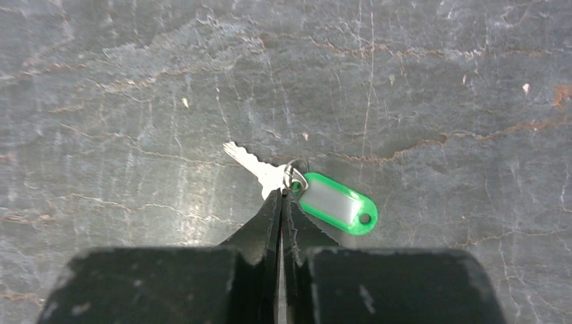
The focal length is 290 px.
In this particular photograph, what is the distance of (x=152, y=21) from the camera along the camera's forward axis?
6.79 inches

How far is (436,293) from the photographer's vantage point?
1.19 inches

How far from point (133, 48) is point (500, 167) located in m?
0.220

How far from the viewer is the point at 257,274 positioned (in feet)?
0.147

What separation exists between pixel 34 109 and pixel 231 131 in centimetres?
12.2

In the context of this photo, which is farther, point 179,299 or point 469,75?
point 469,75

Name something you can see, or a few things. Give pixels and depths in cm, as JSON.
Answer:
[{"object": "keys", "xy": [260, 168], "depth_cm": 16.5}, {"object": "green tag", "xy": [337, 206], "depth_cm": 16.0}]

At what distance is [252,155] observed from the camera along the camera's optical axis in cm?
16.5

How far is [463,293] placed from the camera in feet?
0.099

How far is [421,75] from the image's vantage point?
0.162 meters

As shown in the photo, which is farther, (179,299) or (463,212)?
(463,212)

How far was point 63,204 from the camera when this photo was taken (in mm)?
172

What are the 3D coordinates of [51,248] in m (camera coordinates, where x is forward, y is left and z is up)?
(0.171, 0.138, -0.050)

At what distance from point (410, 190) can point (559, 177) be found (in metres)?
0.079

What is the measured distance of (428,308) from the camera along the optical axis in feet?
0.096

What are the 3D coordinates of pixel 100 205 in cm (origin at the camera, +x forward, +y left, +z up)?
(17.0, 10.8, -2.5)

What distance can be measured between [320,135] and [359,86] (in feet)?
0.116
